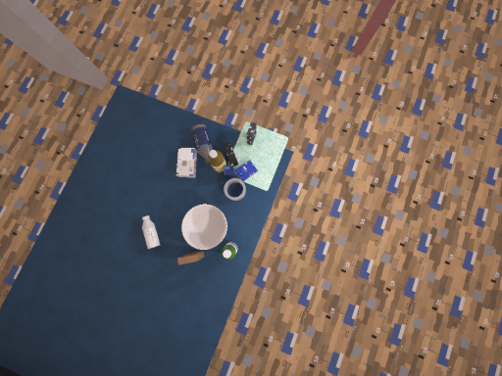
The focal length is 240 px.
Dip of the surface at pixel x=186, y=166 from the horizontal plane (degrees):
0
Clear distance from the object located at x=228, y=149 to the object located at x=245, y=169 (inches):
0.7
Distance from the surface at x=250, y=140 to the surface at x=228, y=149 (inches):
4.2
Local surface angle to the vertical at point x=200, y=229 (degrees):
90
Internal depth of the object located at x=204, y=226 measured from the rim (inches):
3.8
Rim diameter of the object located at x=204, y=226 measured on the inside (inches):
7.4
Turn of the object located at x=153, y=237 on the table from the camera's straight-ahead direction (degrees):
16
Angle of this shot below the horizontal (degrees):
82
